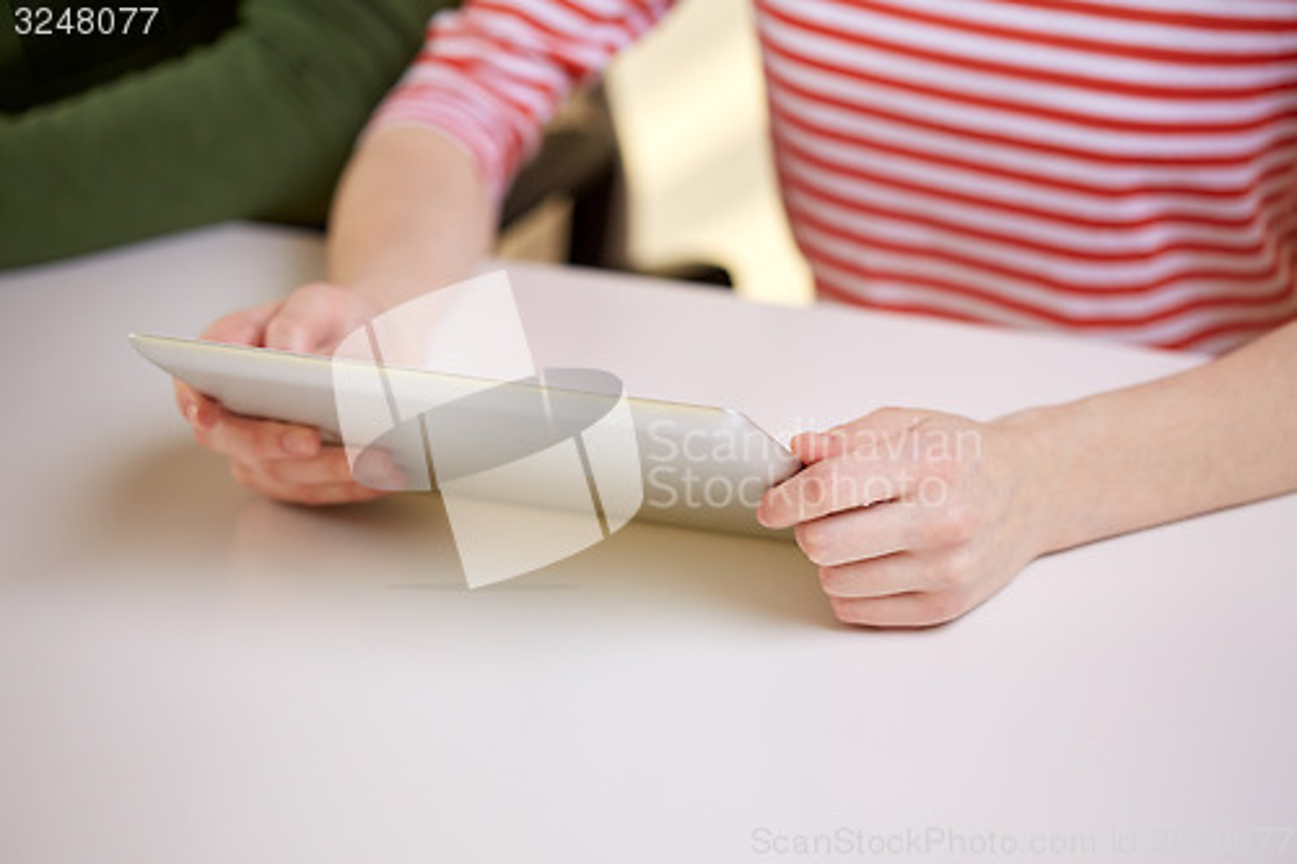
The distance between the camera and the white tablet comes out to 75.8cm.
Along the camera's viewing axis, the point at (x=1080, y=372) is 90.7cm out.
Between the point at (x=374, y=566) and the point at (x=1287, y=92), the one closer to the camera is the point at (x=374, y=566).
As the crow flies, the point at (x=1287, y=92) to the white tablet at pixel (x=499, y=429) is 40.5cm.
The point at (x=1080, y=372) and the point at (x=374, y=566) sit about 29.4cm from each other.
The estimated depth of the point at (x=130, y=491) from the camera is 86.4cm.
